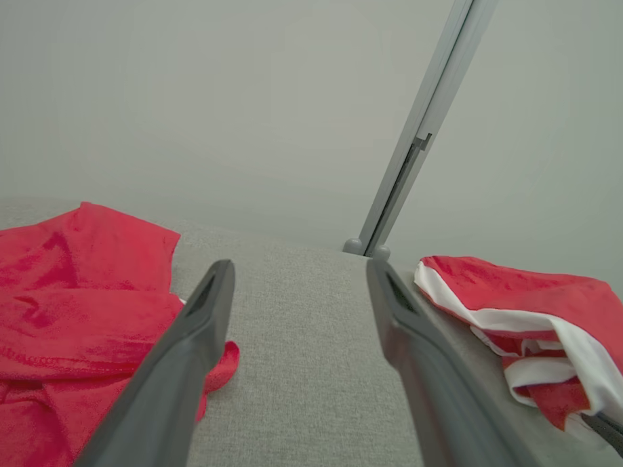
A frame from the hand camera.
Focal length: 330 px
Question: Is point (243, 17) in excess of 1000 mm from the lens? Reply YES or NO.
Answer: NO

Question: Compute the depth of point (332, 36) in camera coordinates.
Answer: 58 cm

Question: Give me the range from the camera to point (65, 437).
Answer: 13 cm

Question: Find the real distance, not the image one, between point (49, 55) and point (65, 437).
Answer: 67 cm

